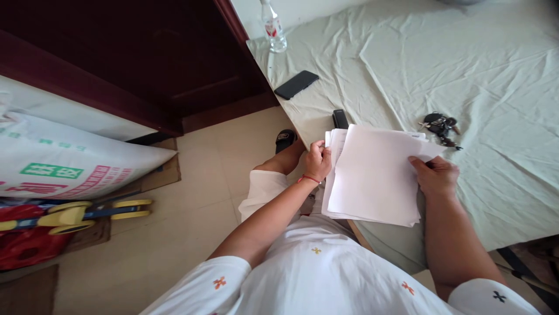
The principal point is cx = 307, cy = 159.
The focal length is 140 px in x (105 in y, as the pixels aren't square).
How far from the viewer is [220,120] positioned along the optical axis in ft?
4.15

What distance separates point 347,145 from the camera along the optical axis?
0.34 meters

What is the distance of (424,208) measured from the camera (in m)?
0.33

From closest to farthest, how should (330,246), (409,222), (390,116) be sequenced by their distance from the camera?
1. (330,246)
2. (409,222)
3. (390,116)

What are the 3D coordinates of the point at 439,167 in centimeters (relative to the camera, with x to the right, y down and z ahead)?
(28.2, 2.2, 29.3)

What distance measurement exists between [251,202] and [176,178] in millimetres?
1033

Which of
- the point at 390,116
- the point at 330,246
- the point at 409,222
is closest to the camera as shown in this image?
the point at 330,246

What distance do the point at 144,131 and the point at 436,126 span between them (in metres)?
1.76

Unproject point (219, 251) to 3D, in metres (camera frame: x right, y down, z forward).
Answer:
(-0.154, 0.211, 0.237)

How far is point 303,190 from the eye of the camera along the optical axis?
0.33 metres

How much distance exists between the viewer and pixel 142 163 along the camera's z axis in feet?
3.30

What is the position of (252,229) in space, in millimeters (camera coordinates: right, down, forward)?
(-109, 180, 269)

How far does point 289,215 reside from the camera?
30.8cm

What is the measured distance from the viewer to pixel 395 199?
1.047 ft

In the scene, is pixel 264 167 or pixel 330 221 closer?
pixel 330 221

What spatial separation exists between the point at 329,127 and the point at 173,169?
1364 millimetres

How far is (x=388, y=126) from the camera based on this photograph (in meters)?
0.41

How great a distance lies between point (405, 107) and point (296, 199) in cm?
47.9

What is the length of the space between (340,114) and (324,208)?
33.9 centimetres

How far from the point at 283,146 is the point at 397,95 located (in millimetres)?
722

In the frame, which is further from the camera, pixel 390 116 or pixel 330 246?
pixel 390 116

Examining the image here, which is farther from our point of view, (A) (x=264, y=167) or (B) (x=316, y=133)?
(A) (x=264, y=167)

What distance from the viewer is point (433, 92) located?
429 mm
